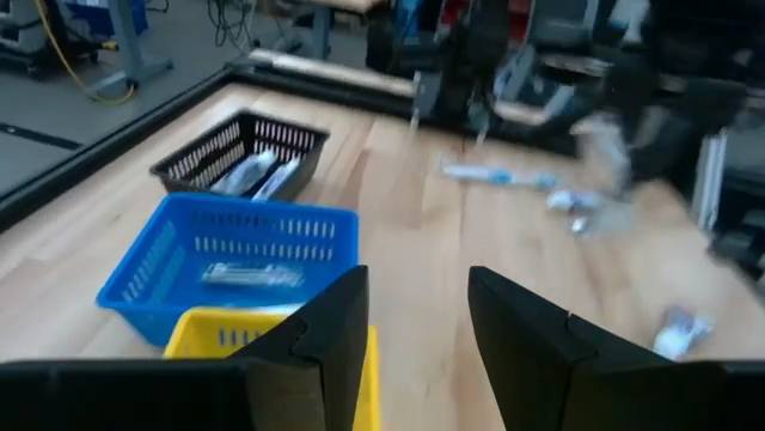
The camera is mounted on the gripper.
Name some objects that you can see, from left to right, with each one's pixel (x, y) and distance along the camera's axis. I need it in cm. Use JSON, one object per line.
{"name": "blue plastic basket", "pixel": [157, 280], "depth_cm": 27.8}
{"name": "yellow plastic basket", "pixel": [196, 334], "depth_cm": 22.5}
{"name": "black plastic basket", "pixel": [197, 165], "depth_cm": 38.2}
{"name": "clear plastic package", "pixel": [254, 168], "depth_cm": 41.0}
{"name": "clear plastic package", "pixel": [270, 275], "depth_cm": 32.3}
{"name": "blue and white tube", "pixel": [281, 174], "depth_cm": 39.3}
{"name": "blue and white tube", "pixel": [493, 176], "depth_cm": 51.1}

